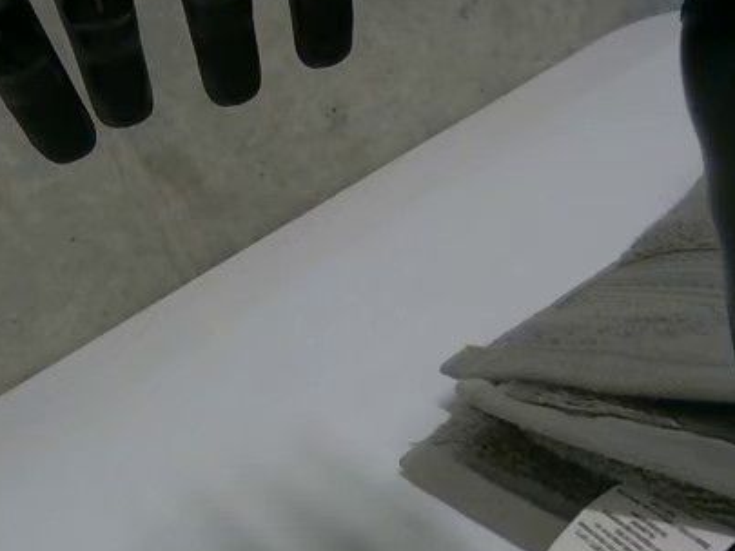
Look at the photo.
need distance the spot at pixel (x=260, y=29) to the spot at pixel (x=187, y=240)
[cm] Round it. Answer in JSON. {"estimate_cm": 21}
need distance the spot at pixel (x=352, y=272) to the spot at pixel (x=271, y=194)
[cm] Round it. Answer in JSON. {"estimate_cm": 21}
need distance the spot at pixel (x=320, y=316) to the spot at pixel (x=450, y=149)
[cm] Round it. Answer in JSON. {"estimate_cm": 30}
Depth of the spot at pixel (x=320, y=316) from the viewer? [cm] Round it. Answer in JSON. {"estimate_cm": 50}
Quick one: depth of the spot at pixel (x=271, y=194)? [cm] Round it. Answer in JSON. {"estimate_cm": 72}
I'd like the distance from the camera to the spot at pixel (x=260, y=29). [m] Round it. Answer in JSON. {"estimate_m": 0.69}
